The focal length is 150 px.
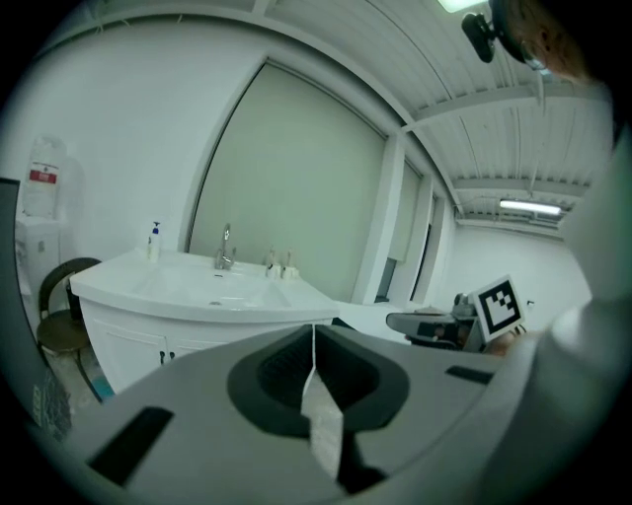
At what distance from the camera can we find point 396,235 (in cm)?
189.9

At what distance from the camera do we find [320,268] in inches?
51.94

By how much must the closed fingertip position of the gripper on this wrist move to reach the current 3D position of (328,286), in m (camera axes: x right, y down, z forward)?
(0.114, 0.271, 1.294)

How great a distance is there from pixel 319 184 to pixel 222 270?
3.160ft

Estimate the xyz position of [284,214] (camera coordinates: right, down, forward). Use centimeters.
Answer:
(-22.8, -28.6, 107.5)

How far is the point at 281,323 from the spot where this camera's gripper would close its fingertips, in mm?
465

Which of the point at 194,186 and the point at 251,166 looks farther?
the point at 251,166

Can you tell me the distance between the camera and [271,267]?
0.861 metres

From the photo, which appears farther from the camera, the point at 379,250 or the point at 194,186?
the point at 379,250

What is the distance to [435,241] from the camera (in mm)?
2425

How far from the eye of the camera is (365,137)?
1.350 m

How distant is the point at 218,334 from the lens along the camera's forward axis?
39.6 cm

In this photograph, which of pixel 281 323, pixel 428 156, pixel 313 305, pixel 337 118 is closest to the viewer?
pixel 281 323

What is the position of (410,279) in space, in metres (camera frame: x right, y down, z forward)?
(1.441, 0.409, 2.029)

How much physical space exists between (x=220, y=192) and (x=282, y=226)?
1.595 feet

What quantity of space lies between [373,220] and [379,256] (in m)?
0.405

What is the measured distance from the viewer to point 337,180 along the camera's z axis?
1257 millimetres

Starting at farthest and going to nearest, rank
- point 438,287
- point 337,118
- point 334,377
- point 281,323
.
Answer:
point 438,287, point 337,118, point 281,323, point 334,377

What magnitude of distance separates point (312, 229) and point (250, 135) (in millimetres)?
852

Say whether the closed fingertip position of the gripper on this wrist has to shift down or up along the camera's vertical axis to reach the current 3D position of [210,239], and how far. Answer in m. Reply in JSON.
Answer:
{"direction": "up", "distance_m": 0.142}

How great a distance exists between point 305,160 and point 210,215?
2.669 feet

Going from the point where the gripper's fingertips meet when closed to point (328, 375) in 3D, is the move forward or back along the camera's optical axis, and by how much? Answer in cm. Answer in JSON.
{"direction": "back", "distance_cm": 2.5}

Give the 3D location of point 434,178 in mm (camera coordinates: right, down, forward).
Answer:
(2018, -1270, 1965)

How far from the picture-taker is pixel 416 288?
2578 millimetres

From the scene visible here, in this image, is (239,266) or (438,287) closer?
(239,266)

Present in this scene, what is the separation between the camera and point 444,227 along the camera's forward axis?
2459mm

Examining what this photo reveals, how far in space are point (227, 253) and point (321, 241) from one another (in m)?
0.743
